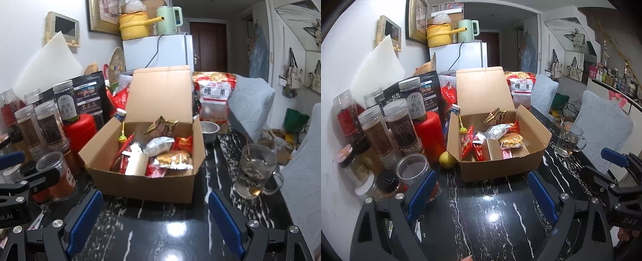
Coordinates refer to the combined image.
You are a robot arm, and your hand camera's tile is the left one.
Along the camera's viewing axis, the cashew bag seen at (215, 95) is 0.542 metres out.
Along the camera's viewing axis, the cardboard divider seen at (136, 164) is 0.360 metres out.
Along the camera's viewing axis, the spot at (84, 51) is 0.707 metres out.
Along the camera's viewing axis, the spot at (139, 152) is 0.383 metres out.
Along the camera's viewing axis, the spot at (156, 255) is 0.211 metres out.
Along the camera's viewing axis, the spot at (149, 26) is 0.969 metres out.
